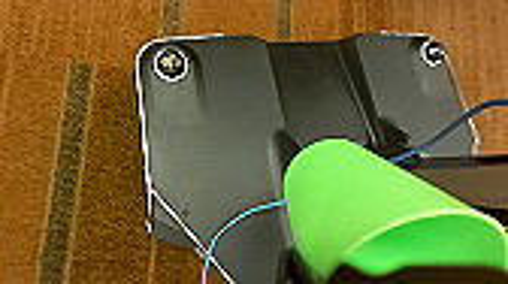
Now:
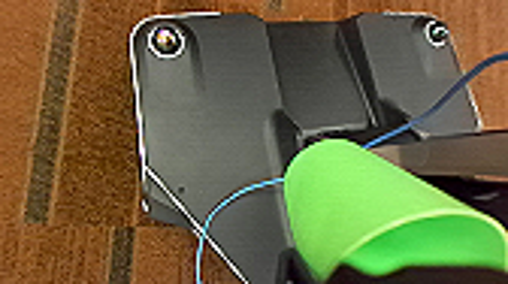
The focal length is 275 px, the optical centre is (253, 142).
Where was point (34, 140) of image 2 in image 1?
[43, 248]
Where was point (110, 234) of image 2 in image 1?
out of view
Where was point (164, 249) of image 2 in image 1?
out of view
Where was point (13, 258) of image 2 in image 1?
out of view
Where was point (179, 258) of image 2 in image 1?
out of view
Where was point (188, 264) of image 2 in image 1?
out of view
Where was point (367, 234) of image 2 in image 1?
on the gripper
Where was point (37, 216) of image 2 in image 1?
out of view
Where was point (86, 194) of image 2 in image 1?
out of view
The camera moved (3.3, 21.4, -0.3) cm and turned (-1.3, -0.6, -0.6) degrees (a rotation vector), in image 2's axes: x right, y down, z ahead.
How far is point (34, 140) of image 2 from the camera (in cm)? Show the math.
Same point in image 1: (43, 248)
Lens distortion: small
Corrected for the turn = (43, 248) rotated by (1.3, 0.6, 0.6) degrees = (48, 238)
Shift in y = 238 - 140 = 98 px
Pixels from centre = 238 - 142 = 96 px
Depth = (focal length · move down - pixels from centre · move ahead) / shift = (275 · 21.4 - 96 · (-0.3)) / 98 = (5885 - (-28.8)) / 98 = 5913.8 / 98 = 60.3 cm
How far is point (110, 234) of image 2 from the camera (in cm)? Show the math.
Same point in image 1: out of view, so can't triangulate
Estimated depth ≈ 61.7 cm
